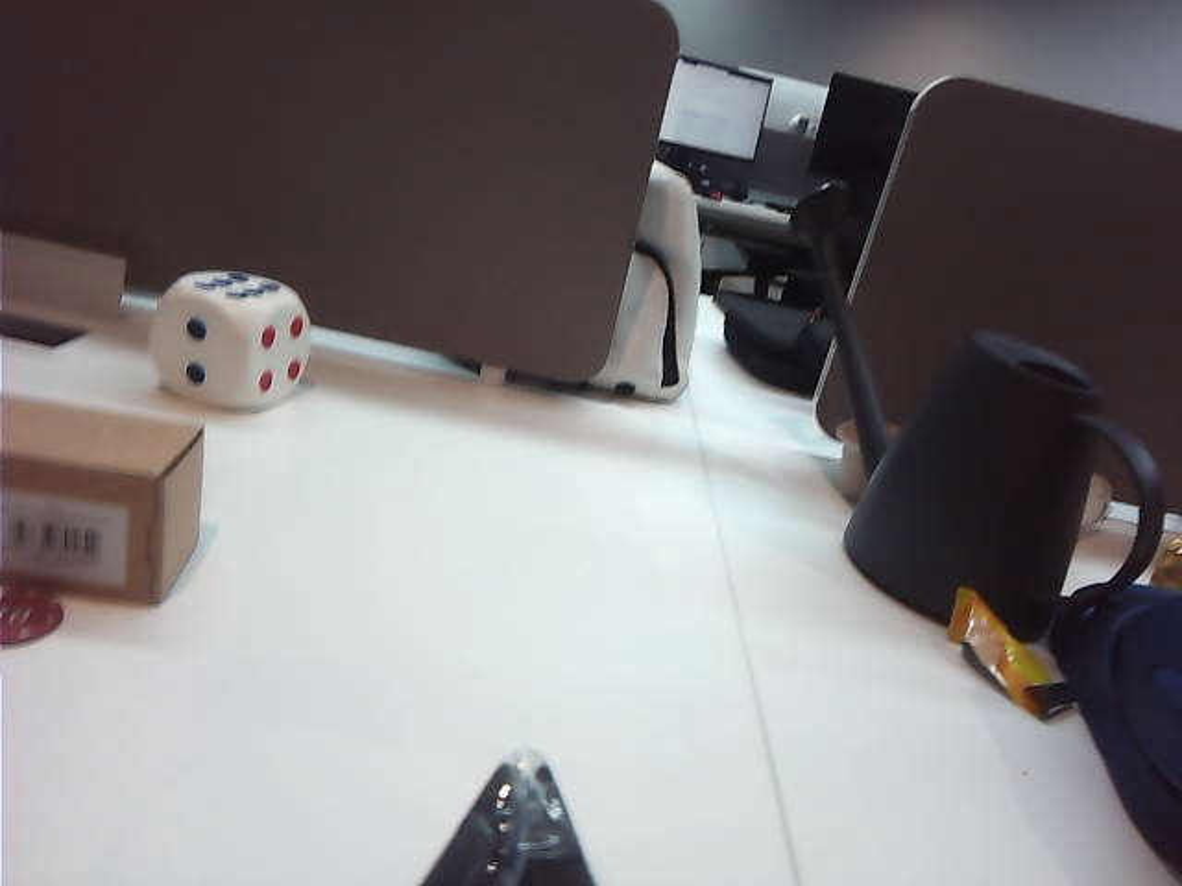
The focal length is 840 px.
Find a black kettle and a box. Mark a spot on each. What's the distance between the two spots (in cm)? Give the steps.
Black kettle: at (990, 490), depth ~ 52.9 cm
Box: at (95, 501), depth ~ 37.2 cm
Offset across the image ~ 46.7 cm
Depth offset = 52.9 - 37.2 = 15.7 cm
Total distance = sqrt(offset across the image**2 + depth offset**2) = sqrt(46.7**2 + 15.7**2) = 49.3 cm
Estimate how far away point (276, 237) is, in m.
0.730
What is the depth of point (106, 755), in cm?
31.0
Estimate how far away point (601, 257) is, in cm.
73.0
